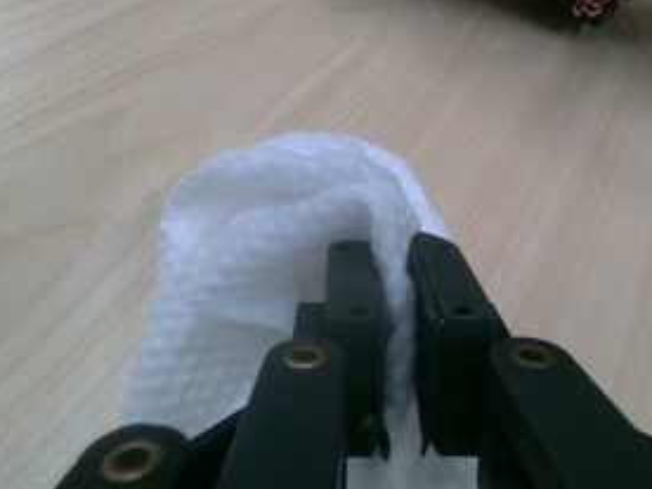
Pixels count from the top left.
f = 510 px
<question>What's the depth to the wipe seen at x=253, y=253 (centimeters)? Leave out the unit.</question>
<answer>9.5</answer>
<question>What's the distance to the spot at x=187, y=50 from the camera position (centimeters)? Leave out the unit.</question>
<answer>16.3</answer>
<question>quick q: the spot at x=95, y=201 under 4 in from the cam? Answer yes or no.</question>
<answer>No.</answer>
